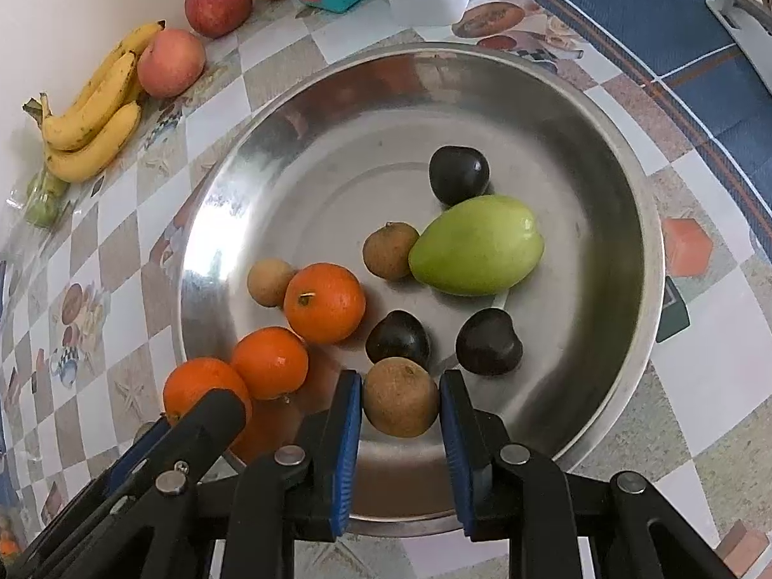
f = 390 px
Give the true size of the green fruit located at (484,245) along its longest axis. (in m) Looks like 0.053 metres.
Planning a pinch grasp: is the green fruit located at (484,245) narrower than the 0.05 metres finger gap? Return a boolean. True
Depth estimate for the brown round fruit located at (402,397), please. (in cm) About 11.5 centimetres from the camera.
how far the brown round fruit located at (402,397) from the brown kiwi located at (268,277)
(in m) Approximately 0.105 metres.
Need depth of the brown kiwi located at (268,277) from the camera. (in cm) The brown kiwi located at (268,277) sits about 18.8 centimetres away.
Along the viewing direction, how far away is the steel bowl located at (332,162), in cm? Depth: 21.9 centimetres.
